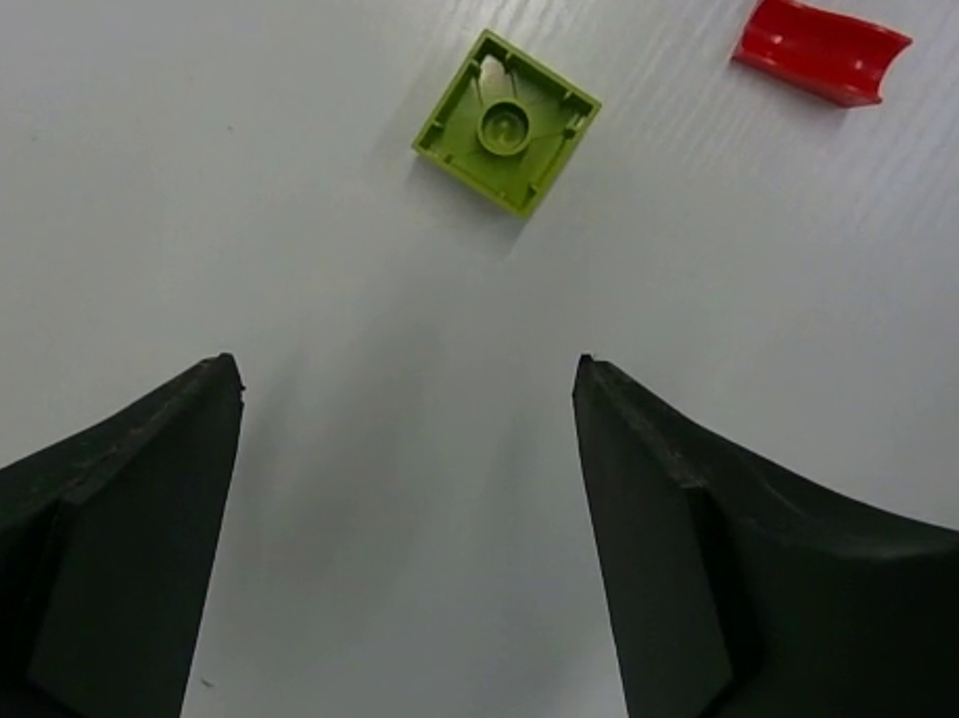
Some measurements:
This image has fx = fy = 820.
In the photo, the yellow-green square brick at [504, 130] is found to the right of the gripper.
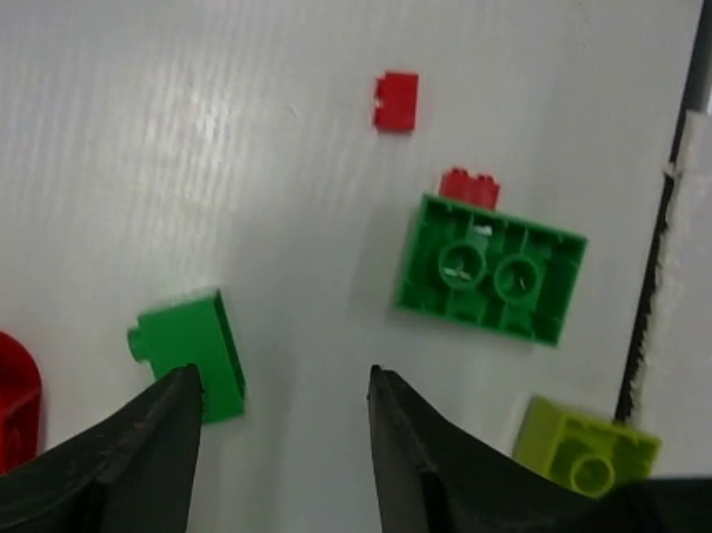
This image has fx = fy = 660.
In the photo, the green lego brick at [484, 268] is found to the right of the gripper.
